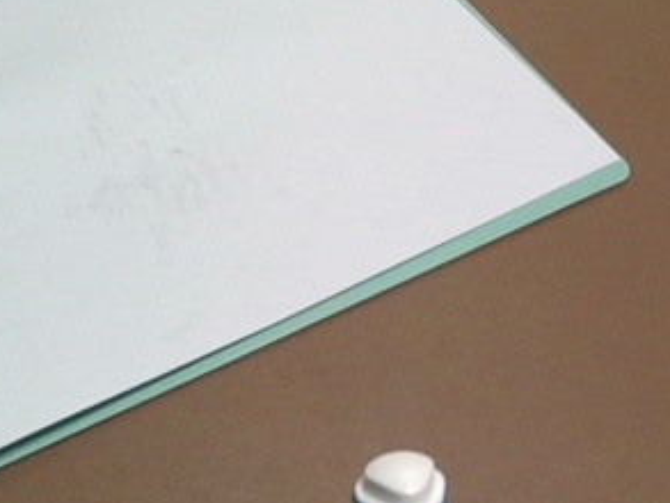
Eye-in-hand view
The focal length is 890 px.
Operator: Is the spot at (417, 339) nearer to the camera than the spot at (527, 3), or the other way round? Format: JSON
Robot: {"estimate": "spot at (417, 339)"}
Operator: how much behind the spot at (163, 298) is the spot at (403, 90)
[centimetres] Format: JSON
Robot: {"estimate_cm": 8.0}
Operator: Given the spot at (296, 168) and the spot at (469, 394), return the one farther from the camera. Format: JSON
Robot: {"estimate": "spot at (296, 168)"}
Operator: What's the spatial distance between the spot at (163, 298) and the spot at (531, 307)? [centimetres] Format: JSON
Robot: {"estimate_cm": 13.3}
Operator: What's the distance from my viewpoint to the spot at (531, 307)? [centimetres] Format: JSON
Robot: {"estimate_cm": 32.9}
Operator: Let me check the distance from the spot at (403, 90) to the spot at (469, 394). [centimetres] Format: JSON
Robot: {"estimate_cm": 15.4}
